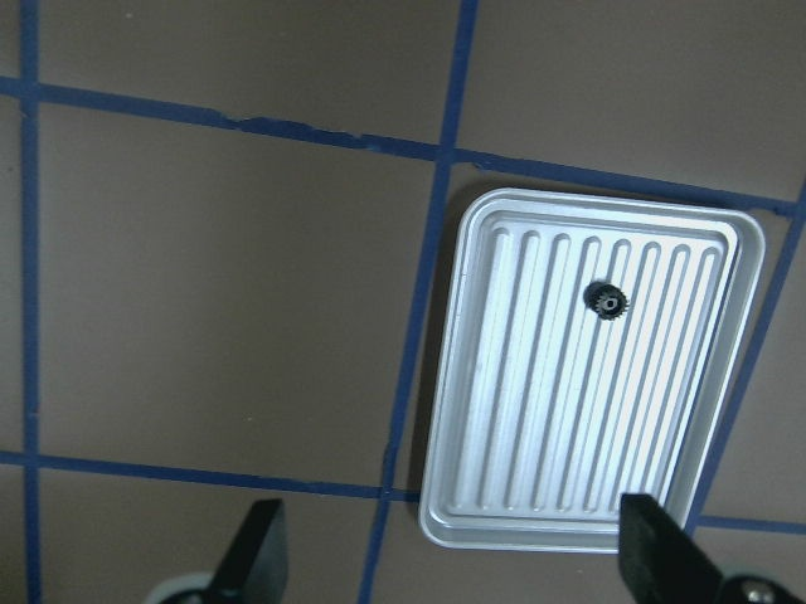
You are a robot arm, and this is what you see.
distance gripper fingertips→the gear (mm)? Digits only.

255

